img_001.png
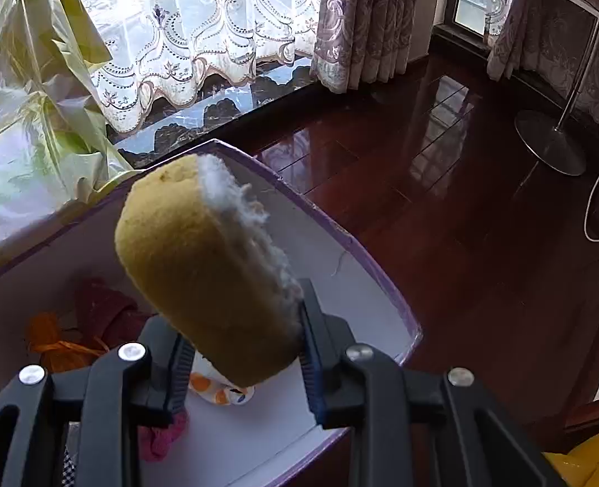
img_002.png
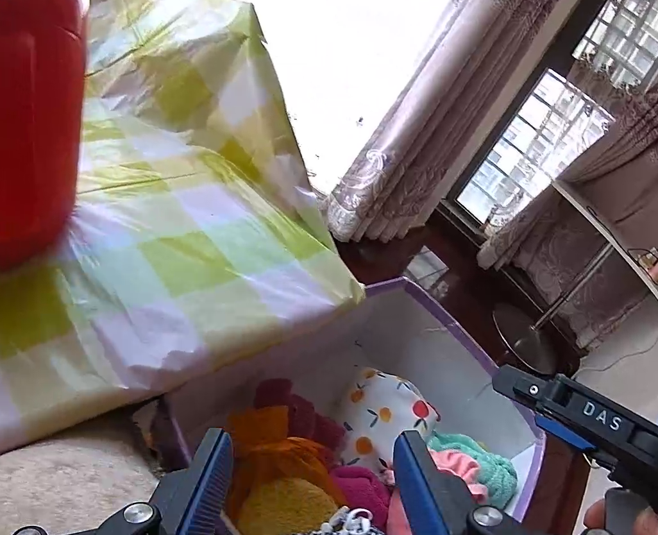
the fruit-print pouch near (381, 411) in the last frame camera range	36 cm.
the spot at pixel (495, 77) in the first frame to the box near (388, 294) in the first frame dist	163 cm.
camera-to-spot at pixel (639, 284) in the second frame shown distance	148 cm.
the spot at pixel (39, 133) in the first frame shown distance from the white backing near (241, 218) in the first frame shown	31 cm.
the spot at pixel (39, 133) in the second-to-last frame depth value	25 cm.
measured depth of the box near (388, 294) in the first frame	23 cm.
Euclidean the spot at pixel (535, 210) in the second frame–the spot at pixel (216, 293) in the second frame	182 cm.
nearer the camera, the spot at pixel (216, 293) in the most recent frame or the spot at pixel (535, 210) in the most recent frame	The spot at pixel (216, 293) in the most recent frame.
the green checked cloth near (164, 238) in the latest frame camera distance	27 cm.
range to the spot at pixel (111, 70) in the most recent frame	40 cm.
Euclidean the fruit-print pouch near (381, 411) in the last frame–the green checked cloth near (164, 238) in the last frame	25 cm.
